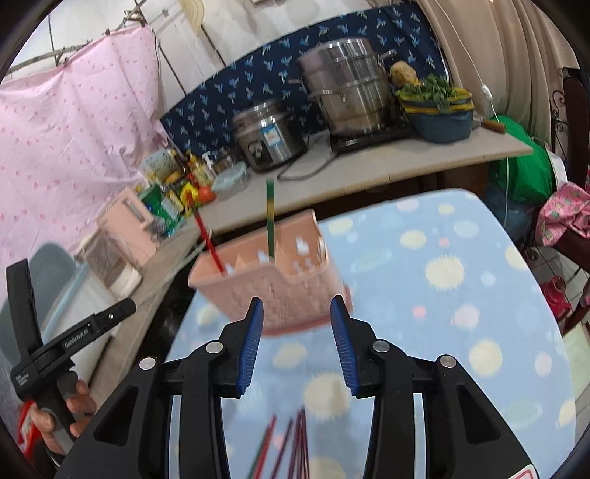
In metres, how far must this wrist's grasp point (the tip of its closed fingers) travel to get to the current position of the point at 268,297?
0.159

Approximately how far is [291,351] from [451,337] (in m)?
0.220

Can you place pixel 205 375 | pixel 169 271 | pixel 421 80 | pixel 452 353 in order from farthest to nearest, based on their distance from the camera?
1. pixel 421 80
2. pixel 169 271
3. pixel 452 353
4. pixel 205 375

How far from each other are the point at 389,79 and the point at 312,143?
1.481 ft

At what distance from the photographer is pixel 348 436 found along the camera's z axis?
186 mm

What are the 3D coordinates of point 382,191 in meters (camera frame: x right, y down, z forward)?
(0.246, -0.160, 0.607)

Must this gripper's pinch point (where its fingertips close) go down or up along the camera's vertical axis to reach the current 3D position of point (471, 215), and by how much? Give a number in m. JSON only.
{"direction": "up", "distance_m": 0.096}

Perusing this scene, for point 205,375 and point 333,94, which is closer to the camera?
point 205,375

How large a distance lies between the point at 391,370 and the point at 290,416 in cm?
24.5

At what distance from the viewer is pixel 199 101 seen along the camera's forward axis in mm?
908

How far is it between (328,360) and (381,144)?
65.7 centimetres

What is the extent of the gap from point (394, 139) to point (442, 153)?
0.193 metres

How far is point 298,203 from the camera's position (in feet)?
1.892

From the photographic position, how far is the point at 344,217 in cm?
49.7

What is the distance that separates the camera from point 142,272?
2.041 ft

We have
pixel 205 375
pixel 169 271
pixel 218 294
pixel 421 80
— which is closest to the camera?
pixel 205 375

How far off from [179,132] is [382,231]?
1198 mm

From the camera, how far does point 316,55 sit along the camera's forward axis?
0.493 metres

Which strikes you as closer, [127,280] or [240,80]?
[127,280]

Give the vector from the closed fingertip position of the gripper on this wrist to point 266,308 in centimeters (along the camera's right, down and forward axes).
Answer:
(-4.2, 4.6, 17.0)

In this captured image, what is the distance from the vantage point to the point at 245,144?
79.3 cm

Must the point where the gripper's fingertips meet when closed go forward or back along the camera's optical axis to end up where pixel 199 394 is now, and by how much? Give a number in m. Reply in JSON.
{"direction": "back", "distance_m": 0.076}

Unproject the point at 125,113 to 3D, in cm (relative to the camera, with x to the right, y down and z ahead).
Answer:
(-82.4, -64.6, 72.3)

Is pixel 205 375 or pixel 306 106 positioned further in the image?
pixel 306 106

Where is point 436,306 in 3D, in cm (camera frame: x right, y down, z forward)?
(18.6, 7.8, 25.6)

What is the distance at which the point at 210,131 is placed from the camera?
1041 mm

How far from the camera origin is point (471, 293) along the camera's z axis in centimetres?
23.8
